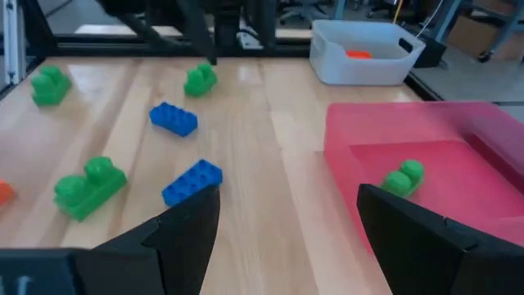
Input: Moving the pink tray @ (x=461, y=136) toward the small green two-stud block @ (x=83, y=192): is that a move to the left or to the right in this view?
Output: left
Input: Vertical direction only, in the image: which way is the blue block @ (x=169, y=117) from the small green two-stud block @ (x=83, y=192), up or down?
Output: up
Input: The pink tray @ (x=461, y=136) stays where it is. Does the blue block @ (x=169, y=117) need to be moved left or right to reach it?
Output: right
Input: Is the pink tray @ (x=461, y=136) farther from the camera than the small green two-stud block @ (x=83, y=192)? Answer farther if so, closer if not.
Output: farther
